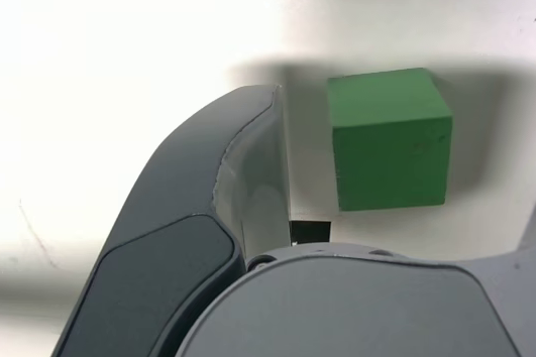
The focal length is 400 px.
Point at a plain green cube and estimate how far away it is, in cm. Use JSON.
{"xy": [391, 115], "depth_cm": 13.3}
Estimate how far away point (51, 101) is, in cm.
18.3
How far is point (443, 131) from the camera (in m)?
0.131
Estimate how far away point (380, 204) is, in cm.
14.9
